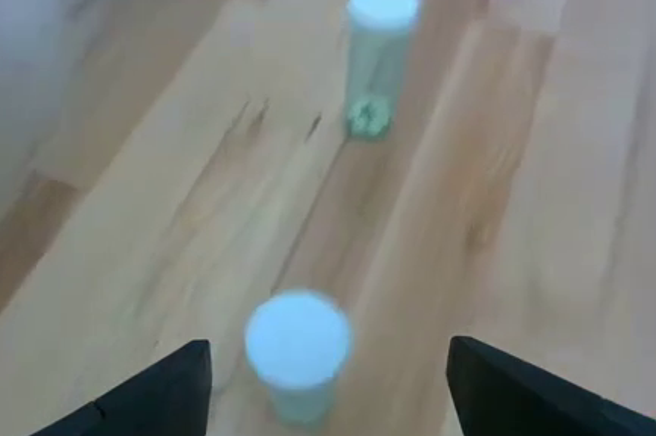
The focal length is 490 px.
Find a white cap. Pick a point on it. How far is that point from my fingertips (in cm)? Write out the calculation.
Where the fingertips would meet: at (329, 361), depth ≈ 11.0 cm
White cap: at (297, 329), depth ≈ 12.5 cm
Ahead = object depth − fingertip depth = 12.5 − 11.0 = 1.5 cm
Right of the fingertips ≈ -0.7 cm
Down from the fingertips ≈ -0.5 cm
Distance = √(ahead² + right² + down²) = √(1.5² + (-0.7)² + (-0.5)²) = 1.7 cm
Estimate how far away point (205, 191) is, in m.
0.222
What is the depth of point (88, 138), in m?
0.239
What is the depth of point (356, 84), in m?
0.211
